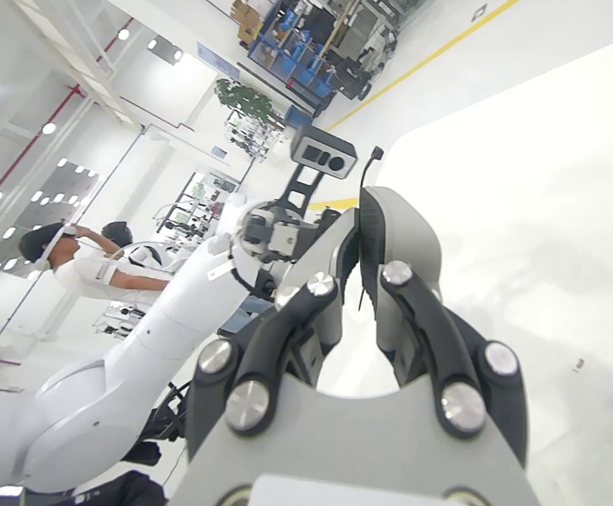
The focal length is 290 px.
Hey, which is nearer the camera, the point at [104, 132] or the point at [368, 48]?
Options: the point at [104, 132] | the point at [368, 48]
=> the point at [368, 48]
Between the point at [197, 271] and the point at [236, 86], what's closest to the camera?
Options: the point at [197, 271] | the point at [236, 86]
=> the point at [197, 271]
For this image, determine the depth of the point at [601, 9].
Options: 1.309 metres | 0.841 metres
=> 0.841 metres
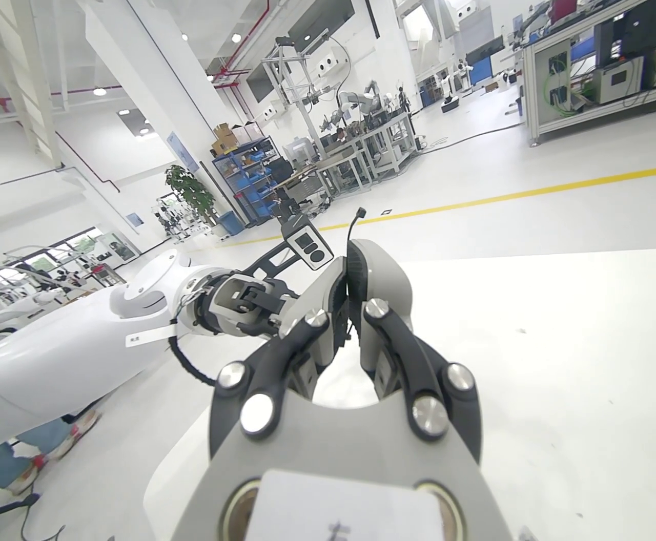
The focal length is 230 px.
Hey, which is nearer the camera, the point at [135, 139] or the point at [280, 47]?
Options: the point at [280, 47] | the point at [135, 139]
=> the point at [280, 47]
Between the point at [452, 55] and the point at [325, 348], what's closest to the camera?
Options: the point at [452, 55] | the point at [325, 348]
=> the point at [325, 348]
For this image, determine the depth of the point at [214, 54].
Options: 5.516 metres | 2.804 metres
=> 5.516 metres
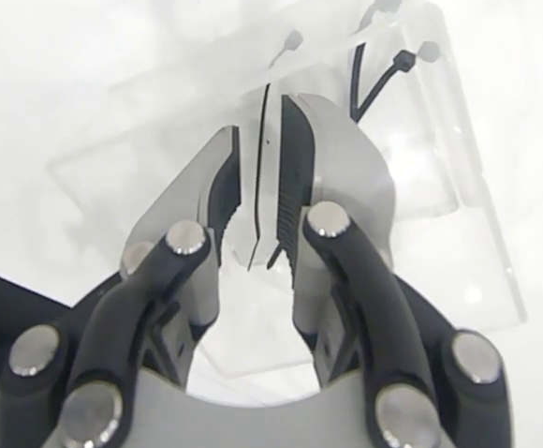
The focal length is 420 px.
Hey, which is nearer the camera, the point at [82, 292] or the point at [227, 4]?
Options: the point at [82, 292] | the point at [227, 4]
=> the point at [227, 4]
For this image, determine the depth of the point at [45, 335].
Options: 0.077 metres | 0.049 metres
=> 0.077 metres
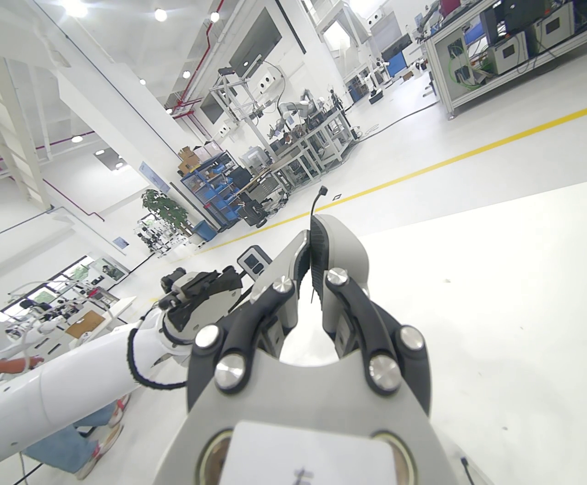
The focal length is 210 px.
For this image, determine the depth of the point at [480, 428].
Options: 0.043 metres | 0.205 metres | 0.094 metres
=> 0.205 metres
